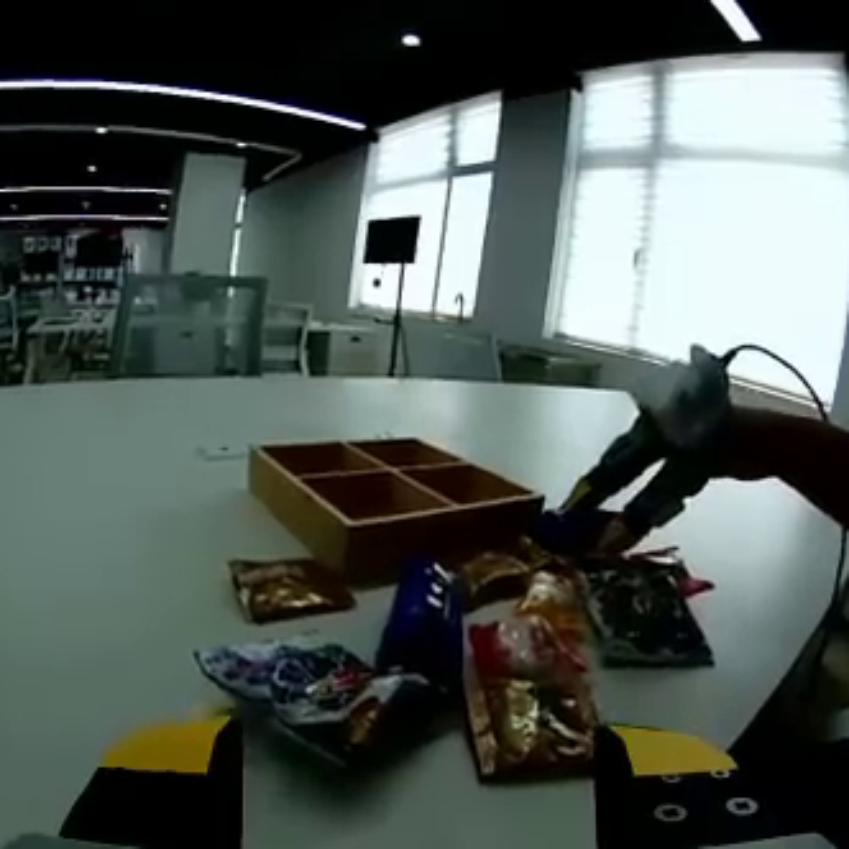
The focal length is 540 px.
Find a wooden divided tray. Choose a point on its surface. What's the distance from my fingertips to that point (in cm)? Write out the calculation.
Where the fingertips would meet: pixel (401, 686), depth ≈ 12.4 cm
Wooden divided tray: pixel (423, 494), depth ≈ 45.6 cm
Forward = object depth − fingertip depth = 45.6 − 12.4 = 33.2 cm
Right of the fingertips ≈ 1.2 cm
Down from the fingertips ≈ -3.7 cm
Straight-line distance = √(forward² + right² + down²) = √(33.2² + 1.2² + (-3.7)²) = 33.4 cm
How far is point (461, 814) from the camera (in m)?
0.195
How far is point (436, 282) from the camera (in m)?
3.781
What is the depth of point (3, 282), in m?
4.485
